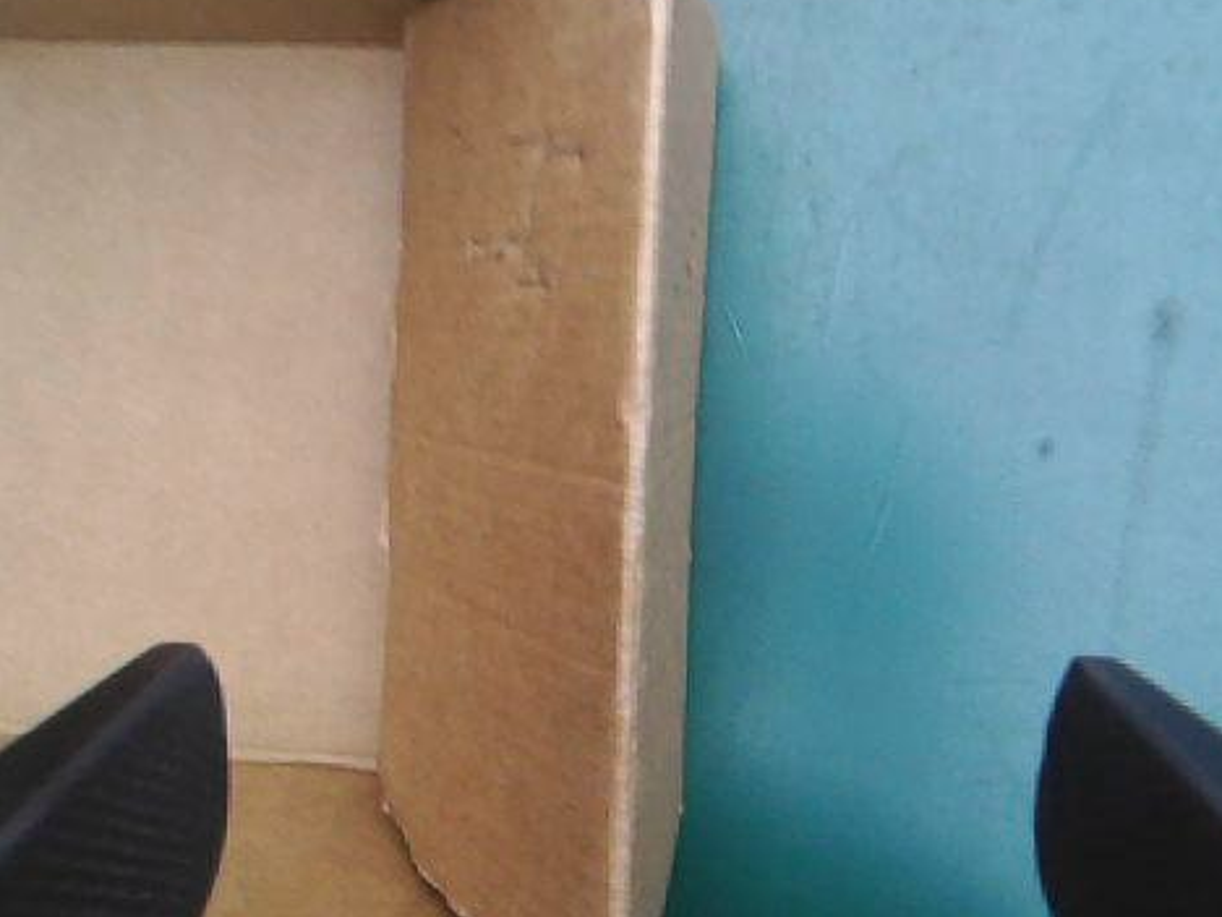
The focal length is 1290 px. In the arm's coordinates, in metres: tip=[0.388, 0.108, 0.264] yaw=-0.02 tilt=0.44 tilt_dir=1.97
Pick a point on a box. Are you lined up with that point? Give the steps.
Box: at (249, 194)
Spot straight below the gripper: (764, 571)
Gap right in the image ~ -0.127 m
Gap up in the image ~ 0.087 m
Image right, in the arm's axes = (cos(yaw), sin(yaw)) = (cos(-0.02), sin(-0.02)) = (1.000, -0.020)
Image up, in the arm's axes = (-sin(yaw), cos(yaw)) = (0.020, 1.000)
Move = gap right * image right + gap up * image up = -0.127 * (1.000, -0.020) + 0.087 * (0.020, 1.000) = (-0.125, 0.090) m
Goal = tip + move = (0.388, 0.108) + (-0.125, 0.090) = (0.263, 0.198) m
Distance to move = sqrt((-0.125)**2 + 0.090**2) = 0.154 m
Lined up (within 0.02 m)? 0.154 >= 0.02, so no
